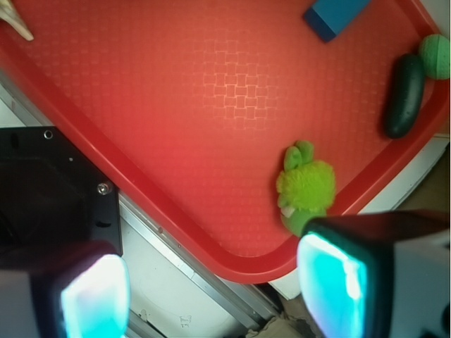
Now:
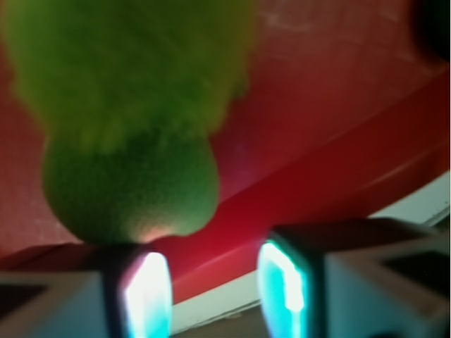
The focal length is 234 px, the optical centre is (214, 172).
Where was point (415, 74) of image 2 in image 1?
[383, 141]
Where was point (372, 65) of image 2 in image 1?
[369, 142]
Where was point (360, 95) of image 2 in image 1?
[368, 152]
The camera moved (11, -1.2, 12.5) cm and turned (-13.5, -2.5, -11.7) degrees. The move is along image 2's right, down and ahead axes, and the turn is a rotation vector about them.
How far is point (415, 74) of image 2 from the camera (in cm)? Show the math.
In image 1: (383, 141)
Lens distortion: too large to triangulate
Estimated depth ≈ 6.1 cm
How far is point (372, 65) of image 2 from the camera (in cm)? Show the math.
In image 1: (369, 142)
Lens distortion: too large to triangulate
Estimated depth ≈ 6.1 cm
